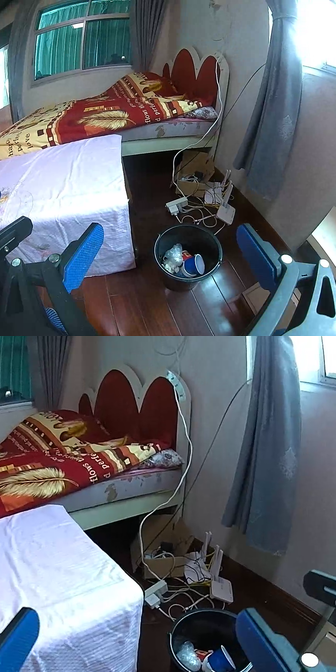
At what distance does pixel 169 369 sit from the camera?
4.010ft

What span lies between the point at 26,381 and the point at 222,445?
208.7 centimetres

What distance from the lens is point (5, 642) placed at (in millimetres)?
65

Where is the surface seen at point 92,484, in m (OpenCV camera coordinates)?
(-0.293, -0.082, 0.901)

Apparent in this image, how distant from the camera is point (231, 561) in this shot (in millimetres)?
1165

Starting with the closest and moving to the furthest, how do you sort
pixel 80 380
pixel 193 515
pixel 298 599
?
pixel 298 599
pixel 193 515
pixel 80 380

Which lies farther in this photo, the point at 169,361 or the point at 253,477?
the point at 169,361

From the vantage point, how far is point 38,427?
1.49m

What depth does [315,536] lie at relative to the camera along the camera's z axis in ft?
2.70

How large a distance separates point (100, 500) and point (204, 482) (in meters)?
0.55

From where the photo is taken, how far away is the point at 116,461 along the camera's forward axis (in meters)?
0.98

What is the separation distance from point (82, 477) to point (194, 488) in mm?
631

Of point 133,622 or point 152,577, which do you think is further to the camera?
point 152,577

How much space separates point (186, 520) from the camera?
4.487 feet

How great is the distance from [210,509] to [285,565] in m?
0.48

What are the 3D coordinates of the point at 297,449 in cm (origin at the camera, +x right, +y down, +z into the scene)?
(44.2, -19.9, 70.7)

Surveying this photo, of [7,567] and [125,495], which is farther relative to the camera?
[125,495]

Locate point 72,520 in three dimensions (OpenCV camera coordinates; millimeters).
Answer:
(-273, 43, 636)

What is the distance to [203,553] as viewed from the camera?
123.9 cm

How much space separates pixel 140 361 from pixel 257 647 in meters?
1.66

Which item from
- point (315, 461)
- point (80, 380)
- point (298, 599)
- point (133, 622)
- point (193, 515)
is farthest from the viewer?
point (80, 380)

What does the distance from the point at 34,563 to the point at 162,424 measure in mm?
1045

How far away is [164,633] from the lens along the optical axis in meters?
0.79
